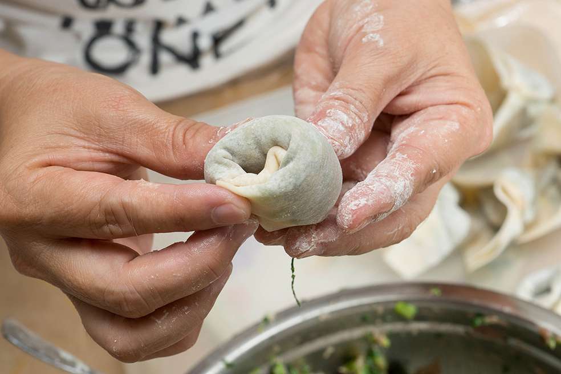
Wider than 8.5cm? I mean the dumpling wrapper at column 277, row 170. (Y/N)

N.

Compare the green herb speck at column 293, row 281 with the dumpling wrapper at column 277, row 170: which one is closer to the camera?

The dumpling wrapper.

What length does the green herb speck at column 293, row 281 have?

Around 1.8cm.

